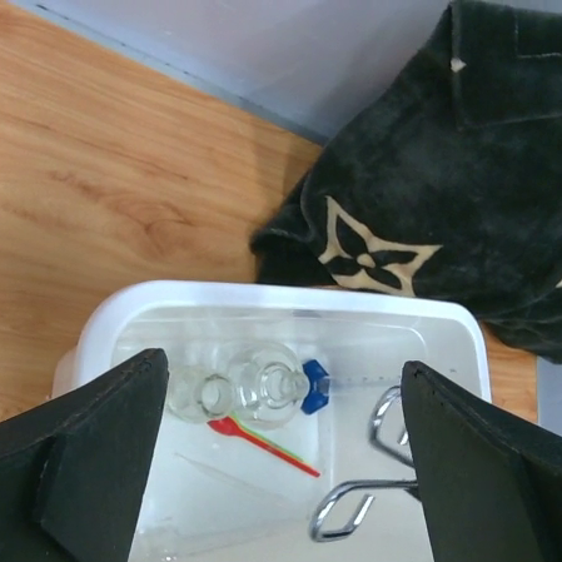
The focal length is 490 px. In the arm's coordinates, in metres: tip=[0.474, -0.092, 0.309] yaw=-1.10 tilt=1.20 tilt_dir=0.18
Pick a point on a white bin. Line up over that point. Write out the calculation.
White bin: at (222, 526)
Where the gripper would land: (65, 391)
Error right in the image ≈ 0.150 m
Error up in the image ≈ -0.113 m
Image right, in the arm's axes = (cos(yaw), sin(yaw)) = (cos(-1.10), sin(-1.10)) = (0.454, -0.891)
Image up, in the arm's axes = (-sin(yaw), cos(yaw)) = (0.891, 0.454)
Move = error right × image right + error up × image up = 0.150 × (0.454, -0.891) + (-0.113) × (0.891, 0.454) = (-0.033, -0.185) m
Target = tip + move = (0.474, -0.092) + (-0.033, -0.185) = (0.441, -0.277) m
Distance to move = √((-0.033)² + (-0.185)²) = 0.188 m
Already lined up (within 0.02 m)? 0.188 ≥ 0.02, so no
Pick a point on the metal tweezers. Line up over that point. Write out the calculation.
Metal tweezers: at (374, 428)
Where the gripper would land: (65, 391)
Error right in the image ≈ 0.283 m
Error up in the image ≈ -0.023 m
Image right, in the arm's axes = (cos(yaw), sin(yaw)) = (cos(-1.10), sin(-1.10)) = (0.454, -0.891)
Image up, in the arm's axes = (-sin(yaw), cos(yaw)) = (0.891, 0.454)
Move = error right × image right + error up × image up = 0.283 × (0.454, -0.891) + (-0.023) × (0.891, 0.454) = (0.108, -0.263) m
Target = tip + move = (0.474, -0.092) + (0.108, -0.263) = (0.582, -0.355) m
Distance to move = √(0.108² + (-0.263)²) = 0.284 m
Already lined up (within 0.02 m)? 0.284 ≥ 0.02, so no
